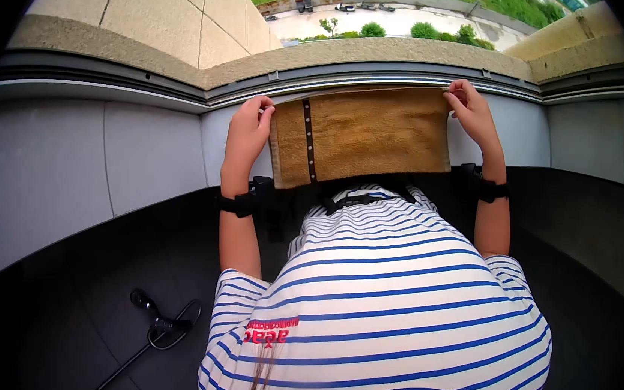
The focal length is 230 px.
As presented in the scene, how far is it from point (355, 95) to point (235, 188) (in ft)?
0.851

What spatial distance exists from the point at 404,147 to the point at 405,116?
0.058 metres

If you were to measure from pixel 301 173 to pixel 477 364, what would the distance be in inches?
15.19

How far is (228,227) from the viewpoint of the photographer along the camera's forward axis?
0.356m

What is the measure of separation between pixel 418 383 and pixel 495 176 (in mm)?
330

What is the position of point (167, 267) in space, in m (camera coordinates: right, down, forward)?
(-0.510, 0.244, 0.665)

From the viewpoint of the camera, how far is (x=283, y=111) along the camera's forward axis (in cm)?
40.8

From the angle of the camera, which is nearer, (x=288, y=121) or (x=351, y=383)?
(x=351, y=383)

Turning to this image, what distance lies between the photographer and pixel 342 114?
39.6 centimetres

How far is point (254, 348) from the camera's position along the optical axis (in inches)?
6.61

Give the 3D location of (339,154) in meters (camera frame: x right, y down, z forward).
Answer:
(0.048, -0.071, 0.402)

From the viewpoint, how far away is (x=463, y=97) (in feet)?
1.023

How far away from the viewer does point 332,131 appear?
404 millimetres

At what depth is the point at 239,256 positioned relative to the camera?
35.8cm

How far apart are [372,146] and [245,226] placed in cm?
25.3

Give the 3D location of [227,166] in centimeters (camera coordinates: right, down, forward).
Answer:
(-13.4, -4.6, 34.8)

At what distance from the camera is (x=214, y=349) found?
193 millimetres

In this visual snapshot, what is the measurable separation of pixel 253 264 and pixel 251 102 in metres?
0.271

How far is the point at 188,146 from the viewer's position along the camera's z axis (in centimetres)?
39.7

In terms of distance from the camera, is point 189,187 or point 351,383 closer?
point 351,383
